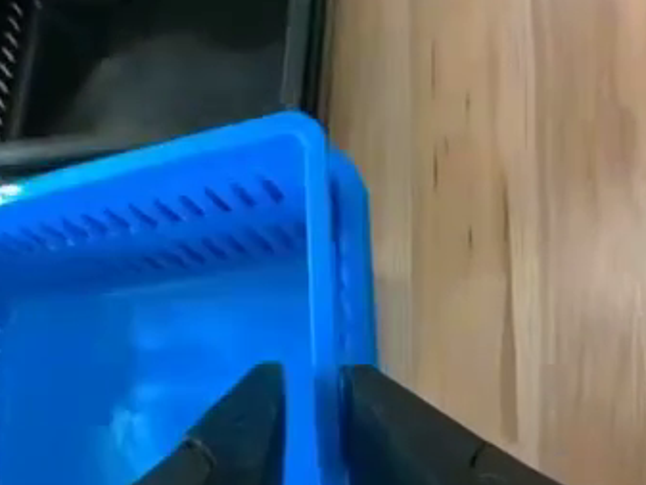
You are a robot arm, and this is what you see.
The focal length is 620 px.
Next target the black basket at x=81, y=46: what gripper-frame move gets the fingertips there (inches)?

Left 4.7 inches / up 2.5 inches / forward 11.3 inches

Left or right of the gripper: the blue basket at x=64, y=307?

Left

fingertips to the blue basket at x=64, y=307, forward component along the gripper's axis only (inches)?

4.7 inches

